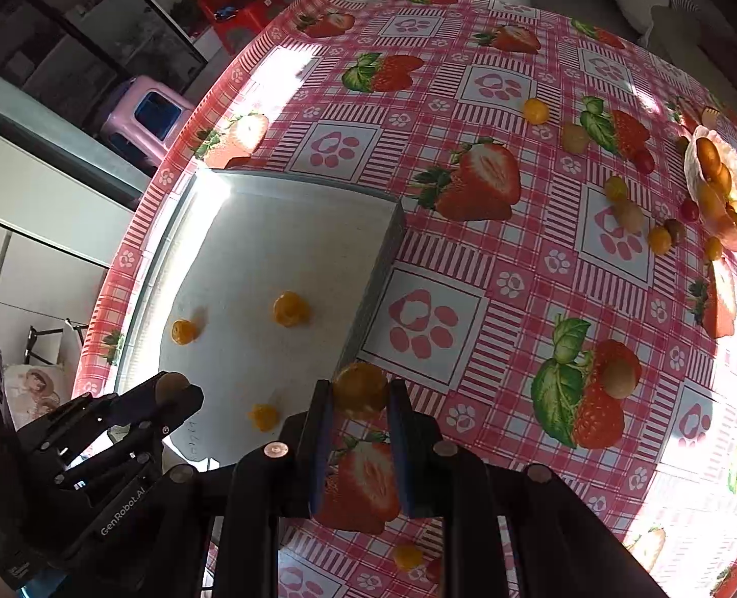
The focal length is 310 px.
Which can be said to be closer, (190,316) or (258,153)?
(190,316)

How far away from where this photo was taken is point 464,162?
226mm

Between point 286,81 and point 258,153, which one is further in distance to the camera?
point 286,81

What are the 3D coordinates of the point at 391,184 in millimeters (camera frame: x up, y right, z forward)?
(91, 19, 238)

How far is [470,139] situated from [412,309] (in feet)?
0.502

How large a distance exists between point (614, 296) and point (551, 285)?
5.3 cm

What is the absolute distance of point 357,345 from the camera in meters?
0.201

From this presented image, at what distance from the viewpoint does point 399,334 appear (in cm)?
20.7

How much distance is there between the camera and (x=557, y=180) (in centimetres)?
20.4

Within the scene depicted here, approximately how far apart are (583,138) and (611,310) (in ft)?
0.449

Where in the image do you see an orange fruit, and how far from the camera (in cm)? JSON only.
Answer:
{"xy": [360, 390], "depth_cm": 11.2}

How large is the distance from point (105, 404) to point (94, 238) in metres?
1.317

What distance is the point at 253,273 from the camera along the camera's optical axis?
24.4 centimetres

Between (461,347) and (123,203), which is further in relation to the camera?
(123,203)

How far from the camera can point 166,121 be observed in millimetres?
1058

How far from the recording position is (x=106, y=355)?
246mm

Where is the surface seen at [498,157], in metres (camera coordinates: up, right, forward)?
(0.115, 0.105, 0.220)

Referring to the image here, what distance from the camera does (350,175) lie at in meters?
0.249
